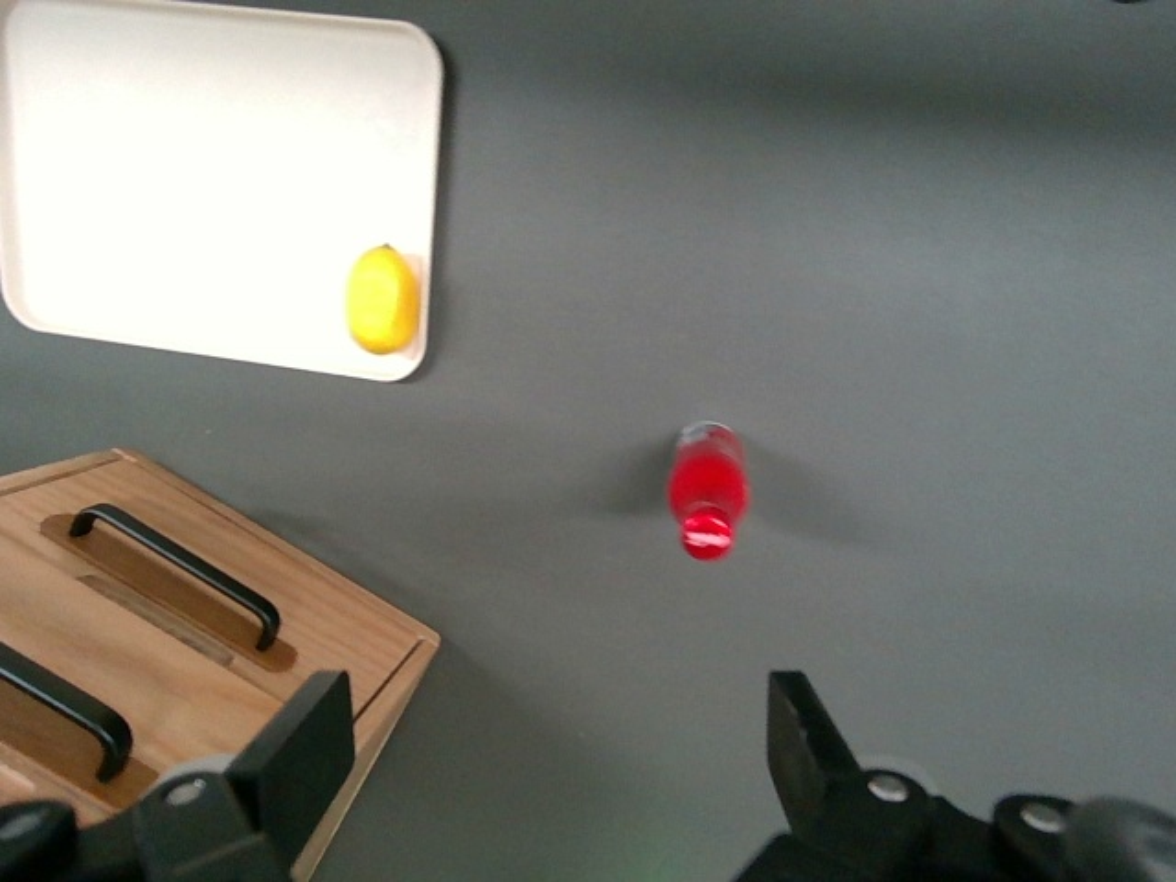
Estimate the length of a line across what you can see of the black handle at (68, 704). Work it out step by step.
Physical size ~ 8.0 cm
Edges: (21, 654), (126, 765)
Apparent size = sqrt((126 - 21)**2 + (765 - 654)**2) = 153 px
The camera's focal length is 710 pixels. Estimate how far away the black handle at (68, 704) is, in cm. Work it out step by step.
Depth = focal length * physical size / apparent size = 710 * 8.0 / 153 = 37.1 cm
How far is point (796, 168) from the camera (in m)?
0.507
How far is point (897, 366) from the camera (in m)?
0.530
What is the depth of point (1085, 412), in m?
0.518
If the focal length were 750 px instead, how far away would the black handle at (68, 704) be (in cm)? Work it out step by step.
Depth = focal length * physical size / apparent size = 750 * 8.0 / 153 = 39.2 cm
